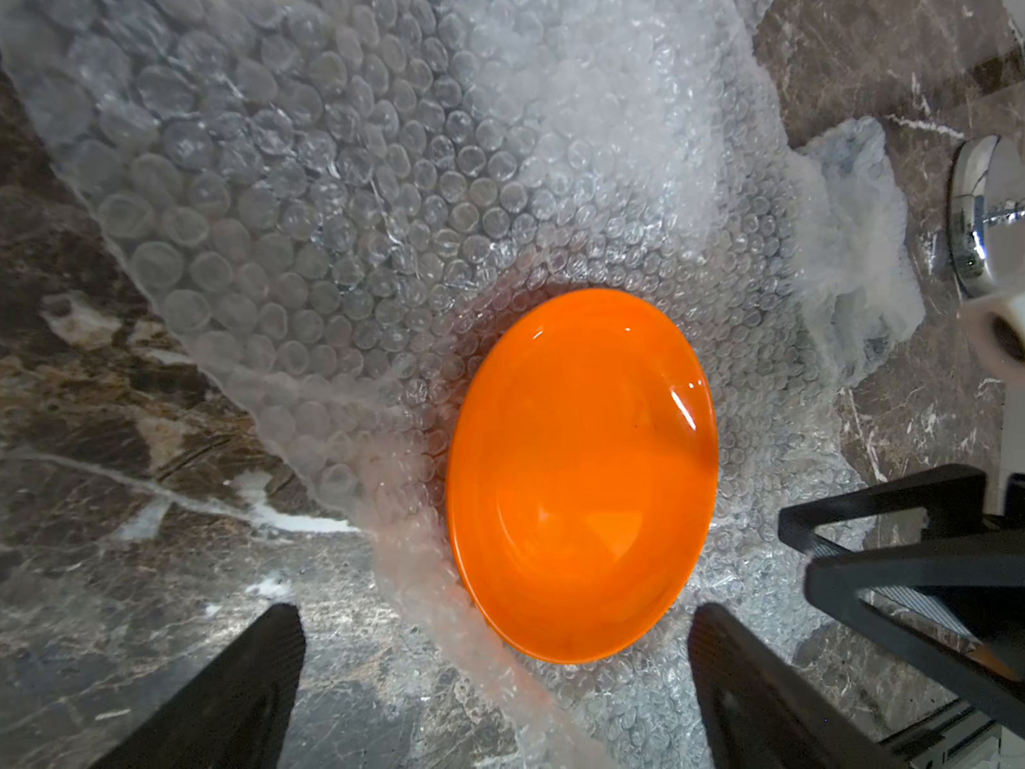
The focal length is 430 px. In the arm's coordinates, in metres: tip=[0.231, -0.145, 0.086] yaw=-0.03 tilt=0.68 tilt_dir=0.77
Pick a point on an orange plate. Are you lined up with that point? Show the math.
Orange plate: pixel (581, 476)
Going straight down, the gripper lands at: (391, 526)
Error right in the picture ≈ 0.088 m
Error up in the picture ≈ 0.010 m
Picture right, in the arm's axes = (cos(yaw), sin(yaw)) = (cos(-0.03), sin(-0.03)) = (1.000, -0.030)
Picture up, in the arm's axes = (-sin(yaw), cos(yaw)) = (0.030, 1.000)
Move = error right × picture right + error up × picture up = 0.088 × (1.000, -0.030) + 0.010 × (0.030, 1.000) = (0.088, 0.007) m
Target = tip + move = (0.231, -0.145) + (0.088, 0.007) = (0.319, -0.138) m
Distance to move = √(0.088² + 0.007²) = 0.088 m
Lined up (within 0.02 m)? 0.088 ≥ 0.02, so no
